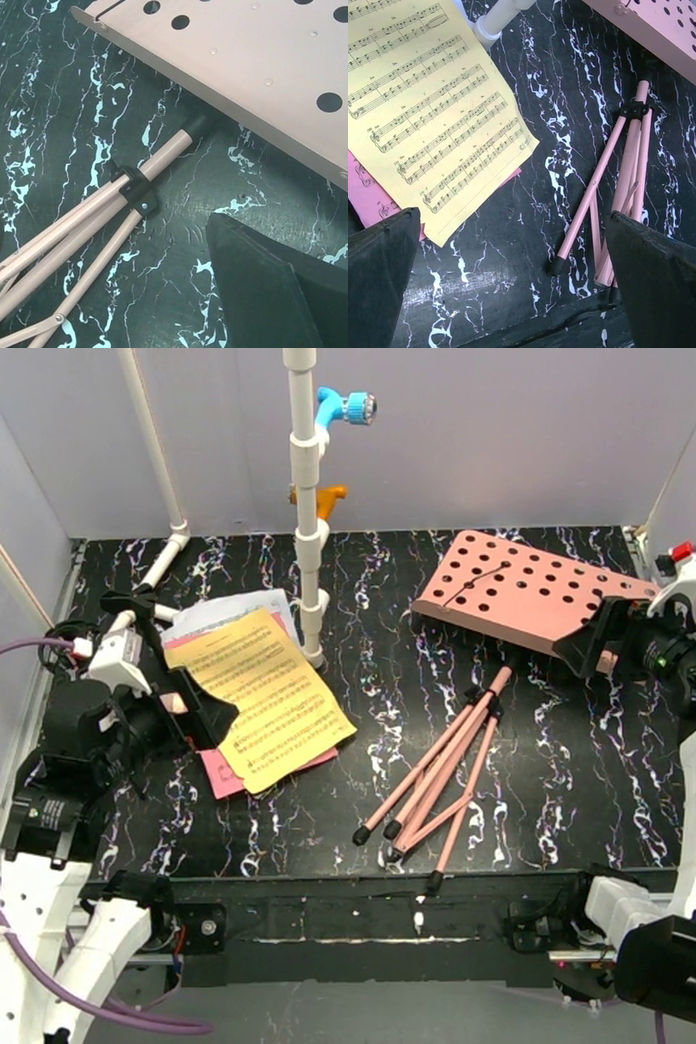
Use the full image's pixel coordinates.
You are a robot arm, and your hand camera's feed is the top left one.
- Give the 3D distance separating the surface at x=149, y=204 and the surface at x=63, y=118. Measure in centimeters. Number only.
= 16.9
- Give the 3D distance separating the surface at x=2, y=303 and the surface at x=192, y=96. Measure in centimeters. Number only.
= 31.5
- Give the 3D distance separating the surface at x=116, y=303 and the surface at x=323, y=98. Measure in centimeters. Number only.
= 28.5
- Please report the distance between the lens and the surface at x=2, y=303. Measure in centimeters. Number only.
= 37.5
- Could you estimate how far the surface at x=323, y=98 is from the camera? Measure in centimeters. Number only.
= 34.7
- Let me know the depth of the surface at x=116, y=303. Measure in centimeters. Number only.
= 39.7
